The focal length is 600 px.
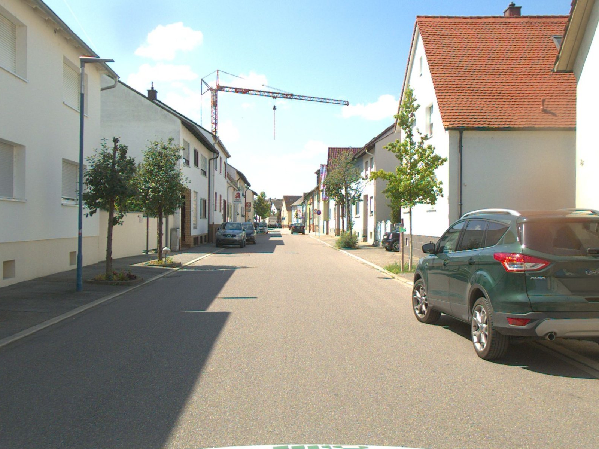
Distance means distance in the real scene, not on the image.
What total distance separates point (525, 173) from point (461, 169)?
236 cm

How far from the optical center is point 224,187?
54.3m

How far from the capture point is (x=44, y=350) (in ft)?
24.3

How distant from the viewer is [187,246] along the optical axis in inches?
1405

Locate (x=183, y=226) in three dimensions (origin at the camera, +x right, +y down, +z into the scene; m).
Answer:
(-7.05, 0.09, 36.64)

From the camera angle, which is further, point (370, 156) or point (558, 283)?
point (370, 156)

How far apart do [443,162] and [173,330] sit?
13.4 meters

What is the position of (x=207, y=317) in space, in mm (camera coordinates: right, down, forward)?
(-1517, 1457, 9965)

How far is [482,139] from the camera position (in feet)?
71.5

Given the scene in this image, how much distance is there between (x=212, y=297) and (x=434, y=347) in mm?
6018

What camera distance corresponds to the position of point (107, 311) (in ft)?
35.5

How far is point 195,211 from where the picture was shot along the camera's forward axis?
3781cm

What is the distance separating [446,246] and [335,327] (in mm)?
2035

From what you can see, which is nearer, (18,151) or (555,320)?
(555,320)

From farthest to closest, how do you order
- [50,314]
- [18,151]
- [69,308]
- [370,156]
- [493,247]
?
[370,156], [18,151], [69,308], [50,314], [493,247]

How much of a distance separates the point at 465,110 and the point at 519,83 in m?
2.90

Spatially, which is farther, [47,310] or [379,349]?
[47,310]

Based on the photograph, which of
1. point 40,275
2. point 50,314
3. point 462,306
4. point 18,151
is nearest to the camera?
point 462,306

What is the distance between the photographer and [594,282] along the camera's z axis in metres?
6.43

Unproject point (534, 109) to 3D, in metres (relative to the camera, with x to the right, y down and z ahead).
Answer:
(8.58, -4.00, 22.26)

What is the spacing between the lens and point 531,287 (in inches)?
253

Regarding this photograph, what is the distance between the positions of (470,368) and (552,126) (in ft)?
57.0

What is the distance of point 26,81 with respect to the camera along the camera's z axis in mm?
14447
